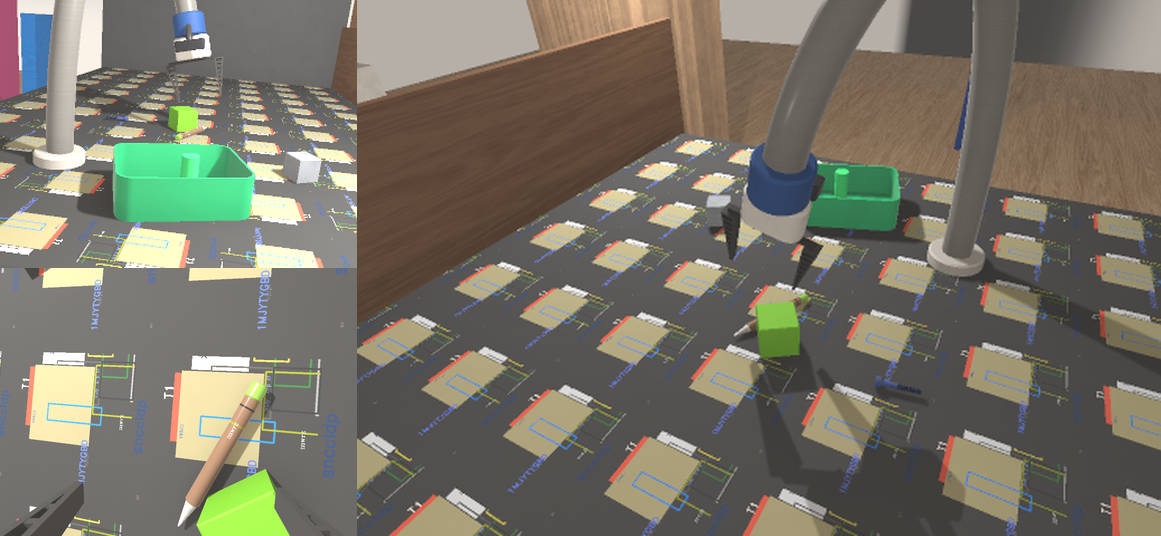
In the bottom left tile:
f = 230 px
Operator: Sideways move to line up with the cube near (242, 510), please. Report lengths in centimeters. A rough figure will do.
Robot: right by 4 cm
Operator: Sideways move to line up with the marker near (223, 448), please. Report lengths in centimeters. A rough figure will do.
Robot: right by 3 cm
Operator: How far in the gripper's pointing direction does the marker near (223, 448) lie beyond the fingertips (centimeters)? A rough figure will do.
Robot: 7 cm
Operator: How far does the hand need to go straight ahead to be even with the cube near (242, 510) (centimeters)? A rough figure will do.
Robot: 2 cm
